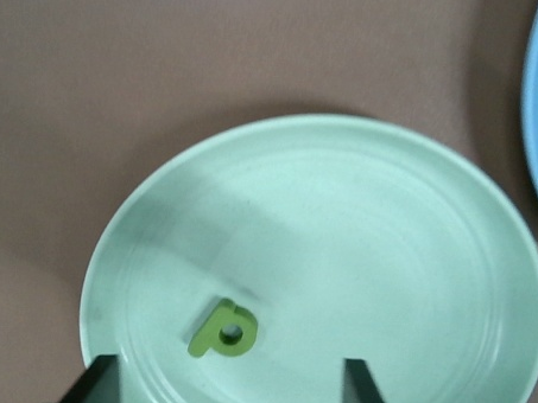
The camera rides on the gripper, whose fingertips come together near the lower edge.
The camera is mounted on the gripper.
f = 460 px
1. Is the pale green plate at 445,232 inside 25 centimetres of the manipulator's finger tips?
yes
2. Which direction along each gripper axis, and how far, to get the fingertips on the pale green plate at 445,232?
right 8.9 centimetres, up 5.1 centimetres, forward 3.6 centimetres
